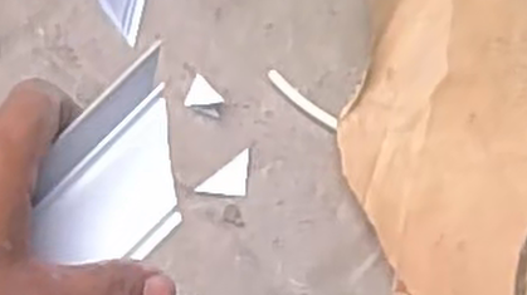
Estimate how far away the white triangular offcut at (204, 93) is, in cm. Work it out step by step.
Edges: (188, 88), (224, 107)
True size ≈ 3.3 cm
Size in the image = √((224 - 188)² + (107 - 88)²) = 41 px
Focal length ≈ 970 px
Distance from the camera = focal length · true size / size in the image = 970 · 3.3 / 41 = 78.1 cm
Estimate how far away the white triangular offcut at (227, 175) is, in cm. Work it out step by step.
Edges: (194, 193), (249, 150)
True size ≈ 5.5 cm
Size in the image = √((249 - 194)² + (193 - 150)²) = 70 px
Distance from the camera = focal length · true size / size in the image = 970 · 5.5 / 70 = 76.2 cm
